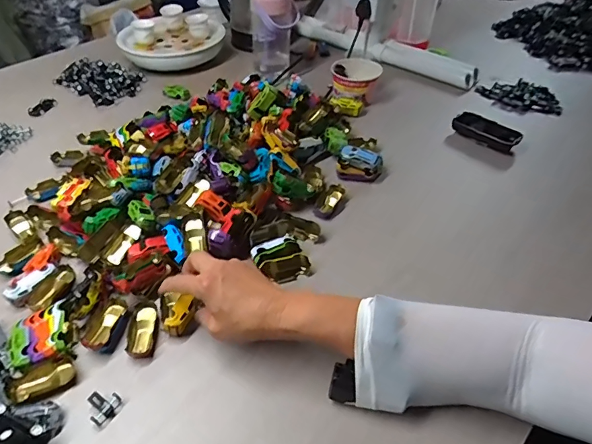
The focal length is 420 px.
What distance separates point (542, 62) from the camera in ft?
2.837

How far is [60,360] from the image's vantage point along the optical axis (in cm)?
43.6

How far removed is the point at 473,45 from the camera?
96.2 centimetres

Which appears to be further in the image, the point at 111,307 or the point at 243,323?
the point at 111,307

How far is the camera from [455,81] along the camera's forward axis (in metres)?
0.861

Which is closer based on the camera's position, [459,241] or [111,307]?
[111,307]

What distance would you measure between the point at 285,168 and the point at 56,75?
642 millimetres

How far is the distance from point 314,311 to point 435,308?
0.114m

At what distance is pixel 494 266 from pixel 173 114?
0.584m

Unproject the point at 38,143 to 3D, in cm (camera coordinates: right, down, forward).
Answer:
(-47.3, -14.4, 74.1)

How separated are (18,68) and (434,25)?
38.60 inches

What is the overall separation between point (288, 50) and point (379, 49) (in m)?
0.197

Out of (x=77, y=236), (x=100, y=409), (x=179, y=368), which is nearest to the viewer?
(x=100, y=409)

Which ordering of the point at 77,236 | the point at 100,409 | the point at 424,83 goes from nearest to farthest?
the point at 100,409 < the point at 77,236 < the point at 424,83

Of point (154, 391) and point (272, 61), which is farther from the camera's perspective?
point (272, 61)

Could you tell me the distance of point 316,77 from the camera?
928 millimetres

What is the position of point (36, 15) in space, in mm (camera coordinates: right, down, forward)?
(-1274, -1013, 1980)

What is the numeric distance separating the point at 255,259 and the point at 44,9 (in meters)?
2.158

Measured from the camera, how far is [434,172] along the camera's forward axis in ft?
2.386

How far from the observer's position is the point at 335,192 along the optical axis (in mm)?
645

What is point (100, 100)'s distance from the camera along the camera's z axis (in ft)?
2.756

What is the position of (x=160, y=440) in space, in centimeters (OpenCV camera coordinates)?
(-13.0, 21.0, 39.6)

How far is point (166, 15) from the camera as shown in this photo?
1009 millimetres
